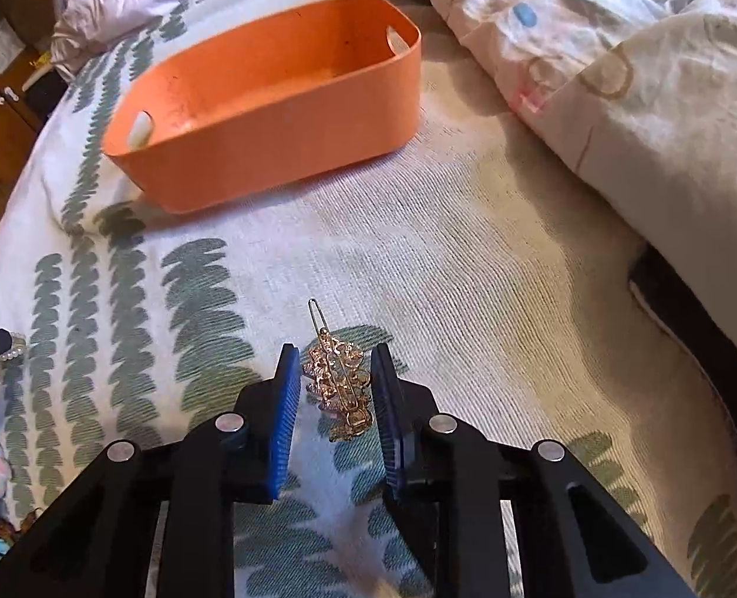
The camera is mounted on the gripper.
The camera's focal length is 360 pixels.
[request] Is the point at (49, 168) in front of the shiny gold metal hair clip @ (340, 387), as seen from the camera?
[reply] Nope.
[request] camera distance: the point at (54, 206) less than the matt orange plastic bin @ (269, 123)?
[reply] Nope.
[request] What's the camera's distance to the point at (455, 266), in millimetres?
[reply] 173
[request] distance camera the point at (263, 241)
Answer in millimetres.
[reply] 197
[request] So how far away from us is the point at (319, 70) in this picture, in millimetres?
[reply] 252
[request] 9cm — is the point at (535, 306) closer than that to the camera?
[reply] Nope.
